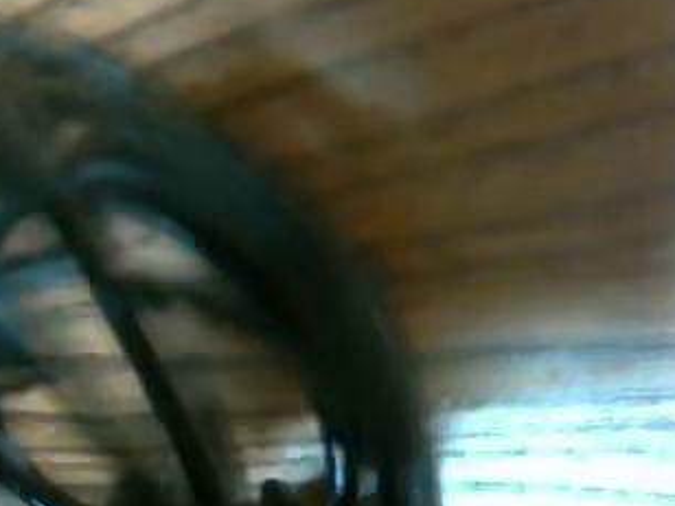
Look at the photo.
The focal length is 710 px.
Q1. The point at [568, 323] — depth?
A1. ~10 centimetres.

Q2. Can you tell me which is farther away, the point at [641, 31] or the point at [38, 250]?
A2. The point at [38, 250].

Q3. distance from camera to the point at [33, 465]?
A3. ~12 centimetres.

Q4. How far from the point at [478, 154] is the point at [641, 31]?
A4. ~2 centimetres.

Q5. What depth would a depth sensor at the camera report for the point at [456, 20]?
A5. ~9 centimetres.

